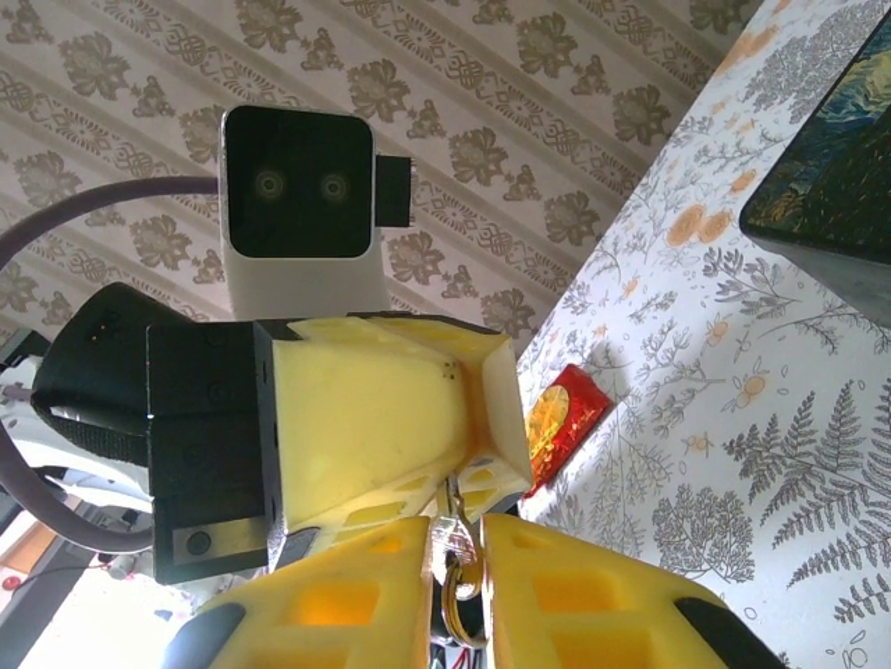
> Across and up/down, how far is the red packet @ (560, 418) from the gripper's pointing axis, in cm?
right by 9.0 / down by 17.5
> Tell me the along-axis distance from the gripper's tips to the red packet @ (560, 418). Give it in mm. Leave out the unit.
298
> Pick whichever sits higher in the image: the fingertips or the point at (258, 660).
the fingertips
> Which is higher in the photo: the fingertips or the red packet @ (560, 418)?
the red packet @ (560, 418)
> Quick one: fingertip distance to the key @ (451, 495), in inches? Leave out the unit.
0.4
